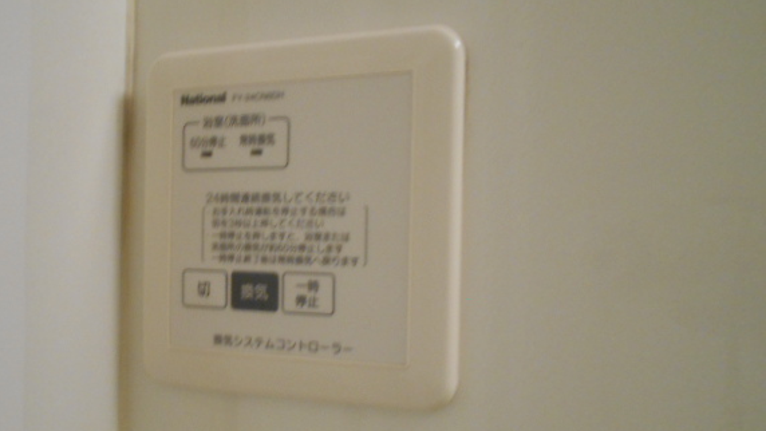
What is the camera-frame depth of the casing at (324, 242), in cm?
22.2
